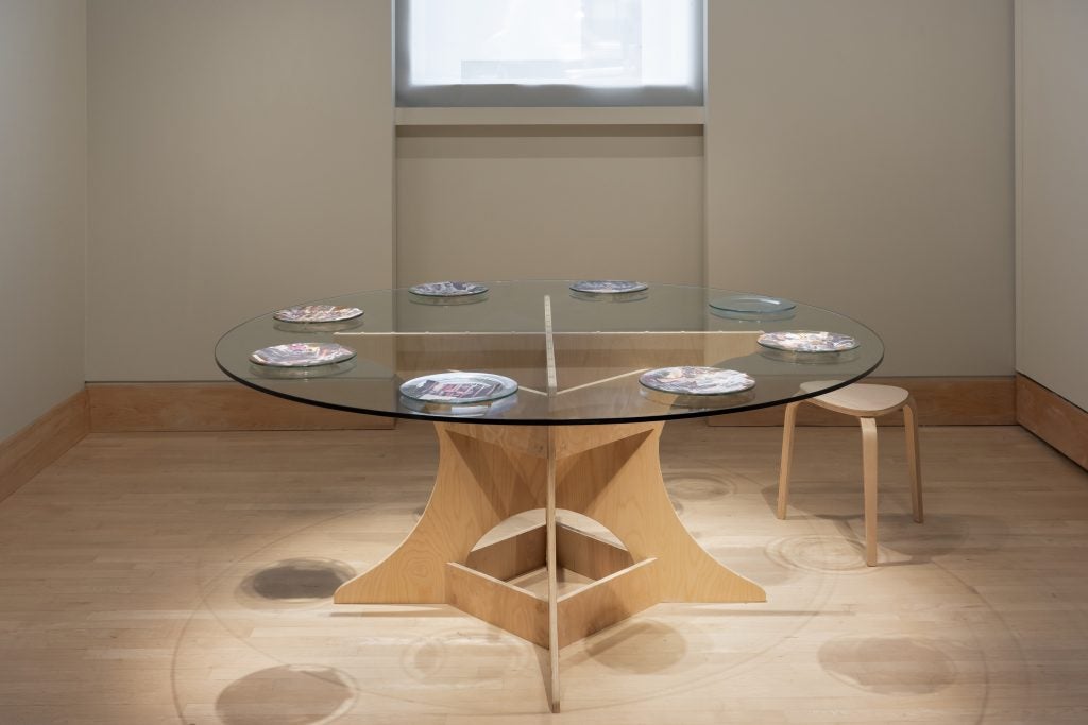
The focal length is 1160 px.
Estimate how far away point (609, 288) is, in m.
3.404
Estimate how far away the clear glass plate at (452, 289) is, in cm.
335.5
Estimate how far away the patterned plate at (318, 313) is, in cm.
294.9
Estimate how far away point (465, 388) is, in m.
2.193
